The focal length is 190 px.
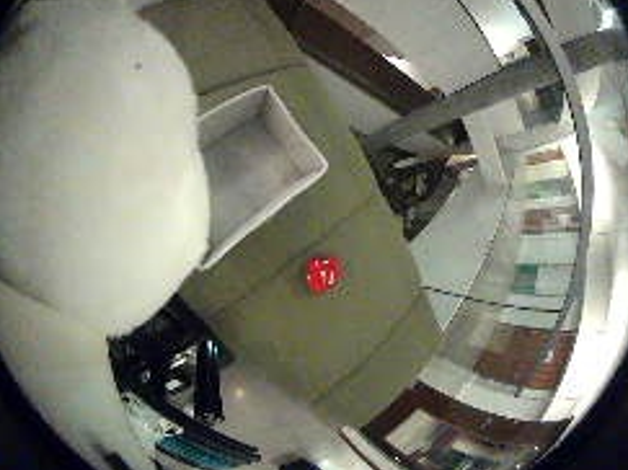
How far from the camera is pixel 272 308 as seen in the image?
1.904 feet

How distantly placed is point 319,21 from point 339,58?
1.283m

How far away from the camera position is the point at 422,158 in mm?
5939

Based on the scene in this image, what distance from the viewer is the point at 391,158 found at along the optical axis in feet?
18.645

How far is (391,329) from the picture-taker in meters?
0.815

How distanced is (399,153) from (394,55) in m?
3.214

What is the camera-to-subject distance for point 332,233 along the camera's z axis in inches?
25.38

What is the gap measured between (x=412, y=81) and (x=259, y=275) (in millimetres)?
6673

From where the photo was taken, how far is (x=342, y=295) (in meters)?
0.682

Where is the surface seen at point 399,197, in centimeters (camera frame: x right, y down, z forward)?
(274.5, -111.4, 583.7)

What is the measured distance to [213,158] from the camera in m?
0.447

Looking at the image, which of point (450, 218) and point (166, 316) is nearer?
point (166, 316)

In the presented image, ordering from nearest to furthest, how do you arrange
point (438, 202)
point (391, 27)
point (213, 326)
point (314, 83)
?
1. point (213, 326)
2. point (314, 83)
3. point (391, 27)
4. point (438, 202)

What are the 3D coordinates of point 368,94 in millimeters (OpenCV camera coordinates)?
(1452, -3554, 4030)

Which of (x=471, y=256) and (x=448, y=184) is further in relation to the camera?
(x=448, y=184)

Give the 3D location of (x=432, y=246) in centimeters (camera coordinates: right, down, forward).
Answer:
(226.8, 31.0, 342.4)

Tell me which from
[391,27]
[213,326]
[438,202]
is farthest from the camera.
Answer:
[438,202]

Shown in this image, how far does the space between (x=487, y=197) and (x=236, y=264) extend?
5240 mm

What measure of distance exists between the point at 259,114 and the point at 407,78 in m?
6.428

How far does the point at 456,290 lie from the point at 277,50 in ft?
10.430

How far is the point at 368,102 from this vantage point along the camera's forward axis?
4.136m

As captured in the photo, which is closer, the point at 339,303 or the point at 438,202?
the point at 339,303

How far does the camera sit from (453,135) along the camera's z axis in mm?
4965
